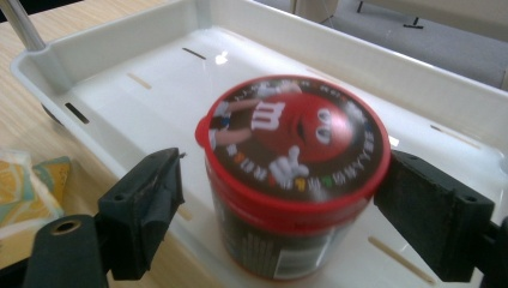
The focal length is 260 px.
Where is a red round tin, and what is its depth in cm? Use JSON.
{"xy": [298, 180], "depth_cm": 8.1}
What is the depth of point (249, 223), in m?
0.087
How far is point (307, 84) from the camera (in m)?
0.101
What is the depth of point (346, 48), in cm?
23.1
